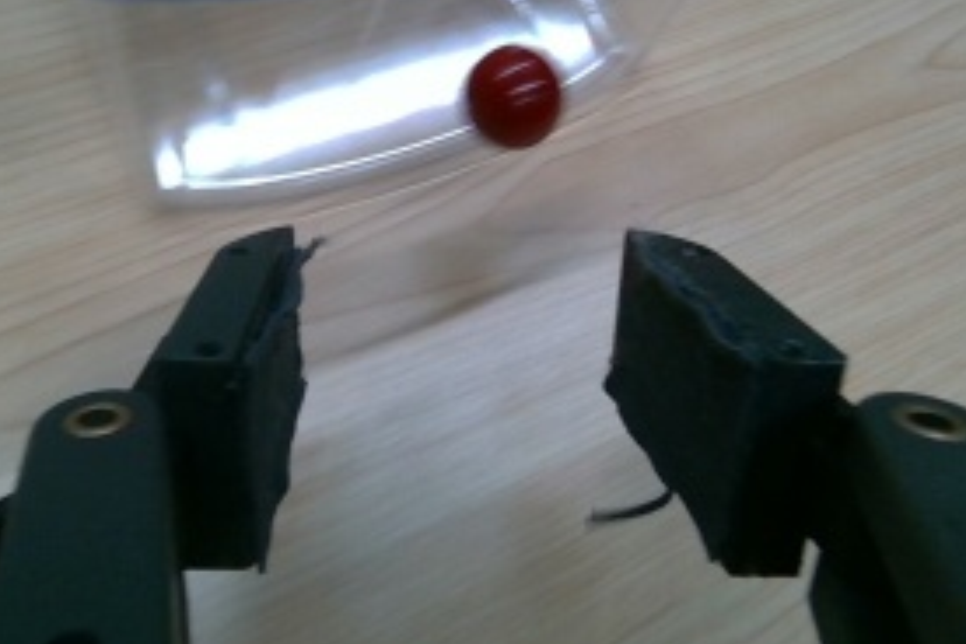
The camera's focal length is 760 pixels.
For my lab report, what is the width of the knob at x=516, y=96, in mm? I'd put it at 17 millimetres.
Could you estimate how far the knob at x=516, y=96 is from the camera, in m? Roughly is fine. It's about 0.13 metres away.
